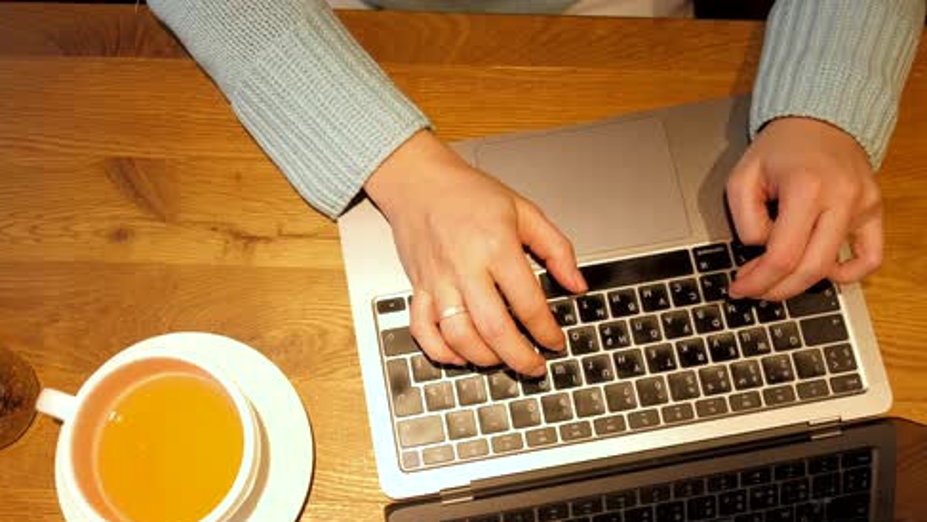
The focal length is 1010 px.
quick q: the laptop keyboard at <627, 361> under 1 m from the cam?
yep
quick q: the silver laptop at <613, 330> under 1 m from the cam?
yep
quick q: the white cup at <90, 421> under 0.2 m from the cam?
nope
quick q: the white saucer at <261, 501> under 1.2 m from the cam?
yep
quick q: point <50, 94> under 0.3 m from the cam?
nope
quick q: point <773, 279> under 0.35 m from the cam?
nope
